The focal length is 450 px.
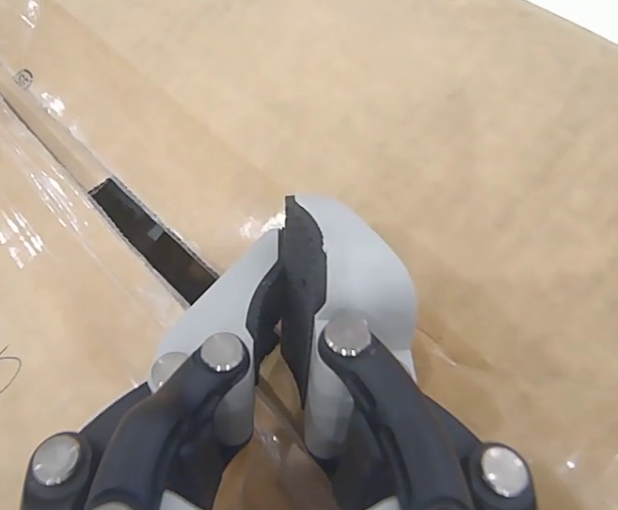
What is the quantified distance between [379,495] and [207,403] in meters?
0.031

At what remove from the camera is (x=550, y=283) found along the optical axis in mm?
110

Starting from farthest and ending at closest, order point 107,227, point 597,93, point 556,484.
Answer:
point 107,227 → point 597,93 → point 556,484

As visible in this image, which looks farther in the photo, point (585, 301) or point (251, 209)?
point (251, 209)

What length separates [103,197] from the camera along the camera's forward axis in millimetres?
147

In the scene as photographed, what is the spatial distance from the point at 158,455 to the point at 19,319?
0.324 ft

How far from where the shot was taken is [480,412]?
4.23 inches

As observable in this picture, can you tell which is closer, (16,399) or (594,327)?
(594,327)

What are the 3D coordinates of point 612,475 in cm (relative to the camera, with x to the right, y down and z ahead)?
(6.4, 4.7, 9.7)

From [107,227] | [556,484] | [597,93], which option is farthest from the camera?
[107,227]

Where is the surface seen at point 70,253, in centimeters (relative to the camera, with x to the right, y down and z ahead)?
(-7.8, 0.0, 14.1)

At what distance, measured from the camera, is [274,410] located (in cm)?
12.1

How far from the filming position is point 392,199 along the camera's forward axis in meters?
0.126

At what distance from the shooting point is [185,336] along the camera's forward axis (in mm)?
89

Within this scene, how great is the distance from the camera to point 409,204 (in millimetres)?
124

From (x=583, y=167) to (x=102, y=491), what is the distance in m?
0.126

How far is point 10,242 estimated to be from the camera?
0.145 metres

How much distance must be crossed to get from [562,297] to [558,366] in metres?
0.016

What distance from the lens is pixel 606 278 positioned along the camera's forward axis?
0.108 meters

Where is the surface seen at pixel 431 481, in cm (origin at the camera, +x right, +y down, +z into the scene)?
(1.7, 3.2, 6.5)

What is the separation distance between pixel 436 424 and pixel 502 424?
42 mm

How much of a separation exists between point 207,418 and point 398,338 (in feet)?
0.133
